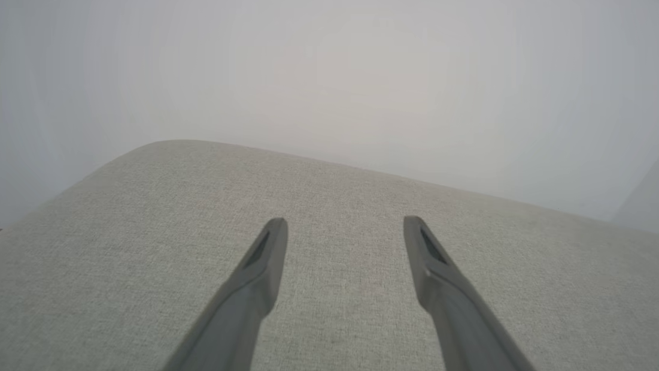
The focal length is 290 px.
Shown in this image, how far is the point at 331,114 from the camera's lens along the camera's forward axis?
0.595 meters

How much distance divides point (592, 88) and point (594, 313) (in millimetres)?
498

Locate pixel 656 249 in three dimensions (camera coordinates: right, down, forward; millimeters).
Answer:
(464, 91, 366)

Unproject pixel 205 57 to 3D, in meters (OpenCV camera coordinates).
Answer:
(-0.235, -0.241, 0.558)

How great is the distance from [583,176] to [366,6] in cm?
60.9

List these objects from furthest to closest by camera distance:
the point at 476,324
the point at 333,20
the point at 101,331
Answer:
1. the point at 333,20
2. the point at 101,331
3. the point at 476,324

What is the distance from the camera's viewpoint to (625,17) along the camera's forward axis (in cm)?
45.3

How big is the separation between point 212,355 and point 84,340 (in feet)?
0.604

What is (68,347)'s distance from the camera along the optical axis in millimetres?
182

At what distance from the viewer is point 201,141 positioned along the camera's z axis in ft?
1.537

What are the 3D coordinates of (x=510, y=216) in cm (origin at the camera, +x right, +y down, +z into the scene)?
(24.5, 4.3, 37.9)

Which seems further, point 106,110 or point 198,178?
point 106,110

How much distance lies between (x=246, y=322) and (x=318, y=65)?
0.540m

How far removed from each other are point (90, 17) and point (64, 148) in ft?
1.039

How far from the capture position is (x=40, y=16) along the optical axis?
53.6 cm

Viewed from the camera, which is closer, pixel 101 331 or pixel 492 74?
pixel 101 331

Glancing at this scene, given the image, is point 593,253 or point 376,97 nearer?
point 593,253

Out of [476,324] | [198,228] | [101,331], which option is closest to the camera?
[476,324]

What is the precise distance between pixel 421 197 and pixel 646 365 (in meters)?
0.263

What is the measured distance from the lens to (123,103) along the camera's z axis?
0.619m

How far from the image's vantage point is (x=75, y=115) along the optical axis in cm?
64.1

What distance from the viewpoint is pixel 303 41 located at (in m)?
0.530

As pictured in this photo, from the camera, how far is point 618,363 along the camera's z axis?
211mm
